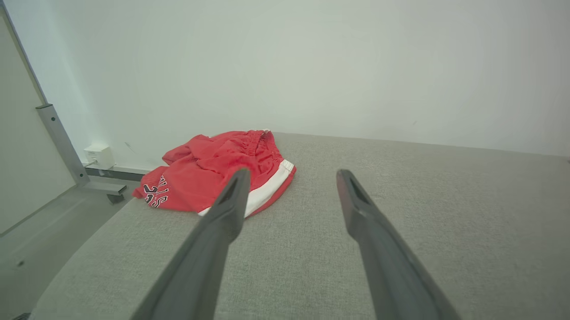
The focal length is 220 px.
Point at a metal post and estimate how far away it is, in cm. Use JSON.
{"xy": [60, 142], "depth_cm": 69.0}
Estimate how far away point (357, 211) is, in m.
0.082
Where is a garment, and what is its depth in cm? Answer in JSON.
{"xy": [213, 170], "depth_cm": 33.7}
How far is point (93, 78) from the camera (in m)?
0.711
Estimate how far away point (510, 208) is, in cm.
28.1
